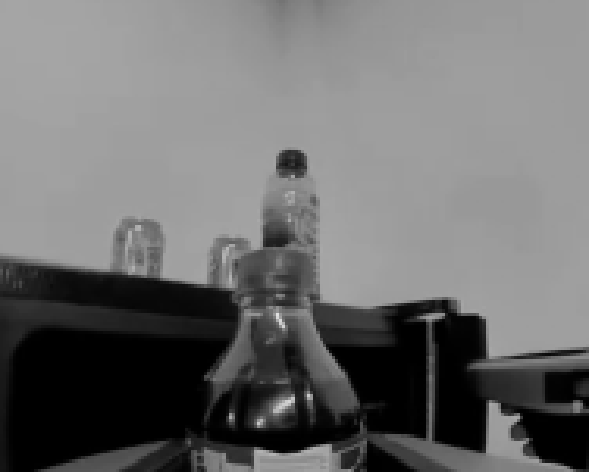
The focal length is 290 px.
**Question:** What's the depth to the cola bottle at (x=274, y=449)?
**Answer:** 2.9 in

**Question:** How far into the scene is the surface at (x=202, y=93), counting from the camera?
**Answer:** 30.4 in

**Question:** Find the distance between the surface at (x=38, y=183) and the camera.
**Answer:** 16.2 in

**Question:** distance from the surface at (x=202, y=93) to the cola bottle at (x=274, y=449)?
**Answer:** 34.3 in

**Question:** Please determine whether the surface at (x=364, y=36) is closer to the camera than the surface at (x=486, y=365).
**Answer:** no

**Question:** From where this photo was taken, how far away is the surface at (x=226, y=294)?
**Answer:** 6.9 in

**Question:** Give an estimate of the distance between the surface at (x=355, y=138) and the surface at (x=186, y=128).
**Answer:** 18.8 in

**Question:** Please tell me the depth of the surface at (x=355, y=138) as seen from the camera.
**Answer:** 34.6 in

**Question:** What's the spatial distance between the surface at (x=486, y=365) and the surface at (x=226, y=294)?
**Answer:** 7.0 in

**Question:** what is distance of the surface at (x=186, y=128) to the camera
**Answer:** 27.7 in

